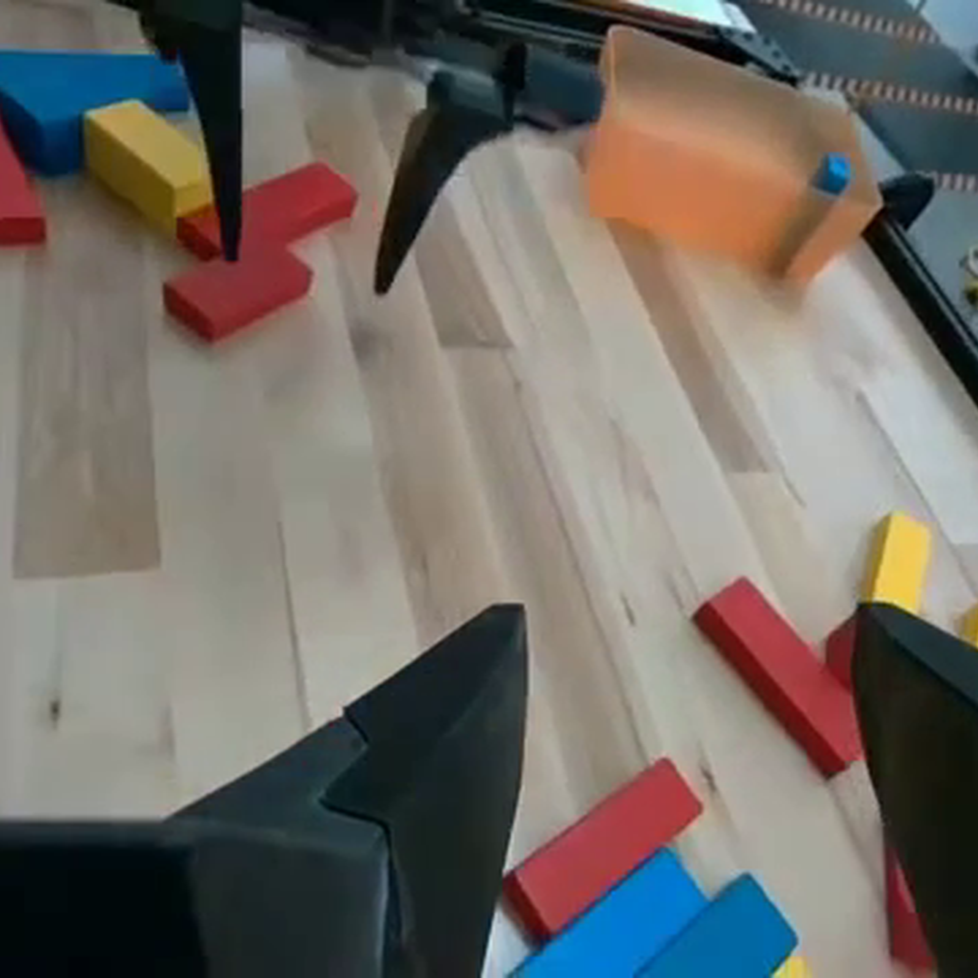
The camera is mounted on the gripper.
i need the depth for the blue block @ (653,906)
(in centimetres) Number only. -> 30
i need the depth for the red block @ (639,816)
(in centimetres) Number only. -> 31
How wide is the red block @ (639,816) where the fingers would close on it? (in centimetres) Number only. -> 2
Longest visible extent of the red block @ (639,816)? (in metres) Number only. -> 0.08
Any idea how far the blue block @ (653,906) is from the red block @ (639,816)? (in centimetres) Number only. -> 3
